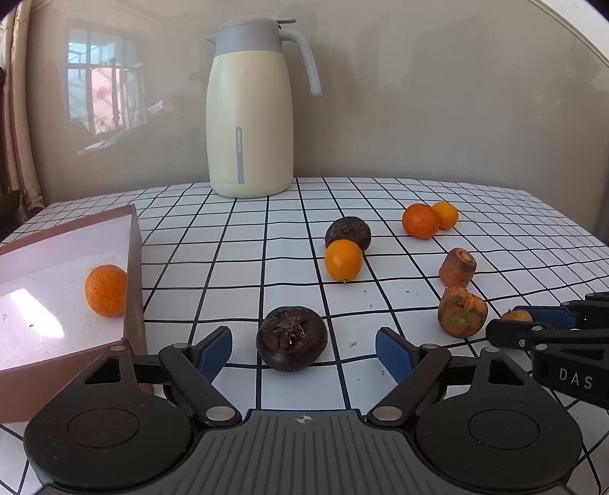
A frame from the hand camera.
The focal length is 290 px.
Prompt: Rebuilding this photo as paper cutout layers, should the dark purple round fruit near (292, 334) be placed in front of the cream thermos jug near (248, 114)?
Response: yes

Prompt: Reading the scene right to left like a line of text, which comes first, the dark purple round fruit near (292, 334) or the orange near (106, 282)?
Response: the dark purple round fruit

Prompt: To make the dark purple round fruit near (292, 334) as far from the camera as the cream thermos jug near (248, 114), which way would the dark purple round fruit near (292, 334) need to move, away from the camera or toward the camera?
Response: away from the camera

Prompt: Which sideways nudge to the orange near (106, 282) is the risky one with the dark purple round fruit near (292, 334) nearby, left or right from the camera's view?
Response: right

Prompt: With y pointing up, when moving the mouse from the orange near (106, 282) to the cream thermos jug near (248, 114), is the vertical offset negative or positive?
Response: positive

